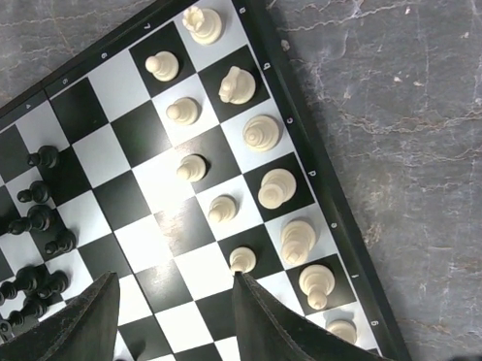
| the board at [132, 211] left or right of hand | left |
| fingertip-to-black pawn at [38, 193] distance (cm) | 17.0 |
| fingers to the board at [132, 211] forward along the approach axis (cm) | 10.4 |
